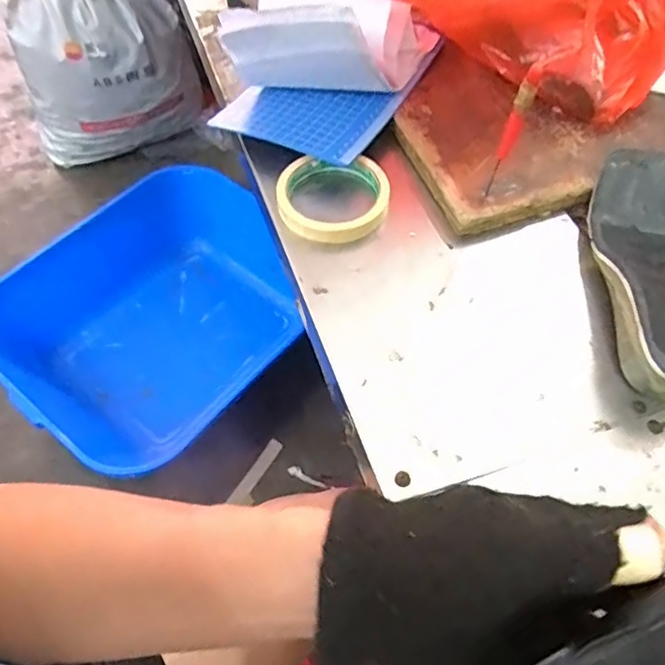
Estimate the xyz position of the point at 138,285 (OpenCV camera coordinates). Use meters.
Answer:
(-0.437, -0.107, 1.342)

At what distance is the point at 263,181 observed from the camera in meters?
0.55

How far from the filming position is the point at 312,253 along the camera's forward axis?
1.595ft

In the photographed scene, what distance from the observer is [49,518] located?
0.27 m

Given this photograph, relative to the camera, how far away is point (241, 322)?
52.00 inches

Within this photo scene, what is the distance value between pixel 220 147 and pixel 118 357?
69.5 centimetres

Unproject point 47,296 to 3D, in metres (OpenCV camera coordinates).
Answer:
(-0.598, -0.075, 1.252)

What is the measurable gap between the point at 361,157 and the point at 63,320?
0.99 metres

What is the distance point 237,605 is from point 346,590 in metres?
0.06

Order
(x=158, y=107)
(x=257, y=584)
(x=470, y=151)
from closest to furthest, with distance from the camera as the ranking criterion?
(x=257, y=584), (x=470, y=151), (x=158, y=107)

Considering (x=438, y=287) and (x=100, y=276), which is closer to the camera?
(x=438, y=287)

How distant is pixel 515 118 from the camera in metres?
0.42

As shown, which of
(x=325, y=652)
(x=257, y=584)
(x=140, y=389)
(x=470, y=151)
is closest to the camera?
(x=325, y=652)

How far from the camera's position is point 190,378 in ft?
4.15

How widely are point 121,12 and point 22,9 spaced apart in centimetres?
20.0

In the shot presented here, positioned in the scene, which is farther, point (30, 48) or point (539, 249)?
point (30, 48)

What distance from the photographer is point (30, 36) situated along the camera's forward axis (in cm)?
127.6

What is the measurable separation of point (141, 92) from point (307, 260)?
115.4 centimetres

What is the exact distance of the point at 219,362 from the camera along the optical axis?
4.227ft

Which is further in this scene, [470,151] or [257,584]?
[470,151]

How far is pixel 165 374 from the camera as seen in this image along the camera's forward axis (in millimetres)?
1265

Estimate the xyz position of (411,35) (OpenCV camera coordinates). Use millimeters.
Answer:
(72, -270, 543)

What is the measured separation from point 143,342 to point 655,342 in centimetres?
111.2
